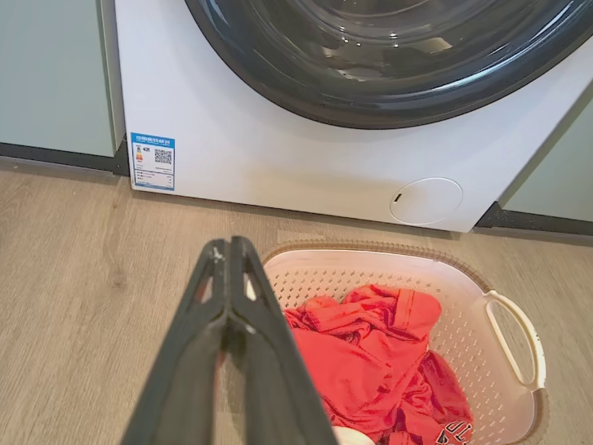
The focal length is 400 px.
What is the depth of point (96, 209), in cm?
68.5
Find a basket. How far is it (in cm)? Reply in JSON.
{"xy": [315, 269], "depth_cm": 50.6}
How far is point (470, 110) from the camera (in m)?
0.484
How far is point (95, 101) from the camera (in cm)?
57.3
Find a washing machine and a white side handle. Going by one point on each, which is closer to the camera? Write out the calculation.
Washing machine: at (362, 54), depth ≈ 46.9 cm
White side handle: at (537, 383), depth ≈ 37.7 cm
Compare the depths: 37.7 < 46.9
Closer: white side handle
